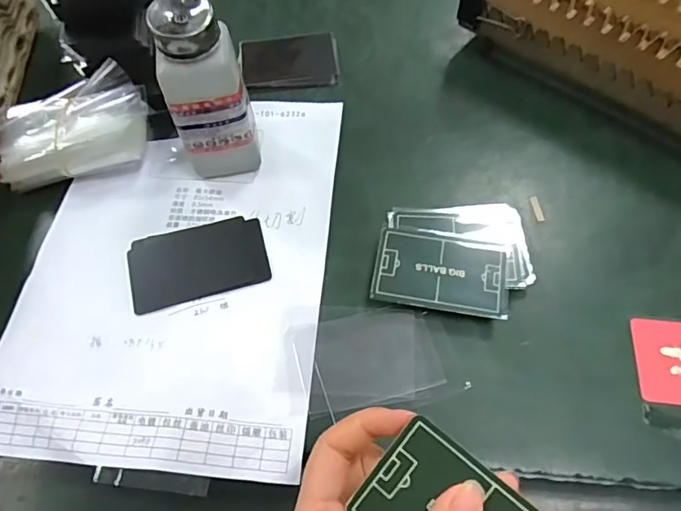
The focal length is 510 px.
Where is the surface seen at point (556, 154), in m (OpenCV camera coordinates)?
(0.169, -0.079, 0.396)

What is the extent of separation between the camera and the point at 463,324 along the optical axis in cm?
33.6

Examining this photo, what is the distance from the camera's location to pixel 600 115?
41.3 centimetres

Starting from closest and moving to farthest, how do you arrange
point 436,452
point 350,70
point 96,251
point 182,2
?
point 436,452 → point 182,2 → point 96,251 → point 350,70

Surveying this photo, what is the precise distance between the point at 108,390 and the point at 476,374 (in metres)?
0.232

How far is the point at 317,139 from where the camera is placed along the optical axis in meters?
0.410

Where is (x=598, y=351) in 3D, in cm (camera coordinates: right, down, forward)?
(16.4, 6.1, 32.2)

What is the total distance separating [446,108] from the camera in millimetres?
421

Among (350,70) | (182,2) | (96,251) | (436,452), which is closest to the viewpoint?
(436,452)

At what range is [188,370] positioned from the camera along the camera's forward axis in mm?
325

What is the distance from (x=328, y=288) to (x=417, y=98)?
189 mm

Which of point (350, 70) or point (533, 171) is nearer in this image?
point (533, 171)

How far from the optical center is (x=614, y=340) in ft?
1.066

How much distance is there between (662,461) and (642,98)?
0.255 meters

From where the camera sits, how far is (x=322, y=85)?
44.1 cm

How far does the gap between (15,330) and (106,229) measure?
0.300 feet

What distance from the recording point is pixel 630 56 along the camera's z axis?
36.6 centimetres

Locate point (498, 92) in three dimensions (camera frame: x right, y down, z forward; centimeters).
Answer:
(13.4, -13.8, 42.9)

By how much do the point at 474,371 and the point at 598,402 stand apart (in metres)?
0.075

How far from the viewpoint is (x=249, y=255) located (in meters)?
0.365

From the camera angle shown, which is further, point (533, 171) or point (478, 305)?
point (533, 171)

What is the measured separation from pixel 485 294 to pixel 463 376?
0.055 m

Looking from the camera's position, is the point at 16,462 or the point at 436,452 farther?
the point at 16,462
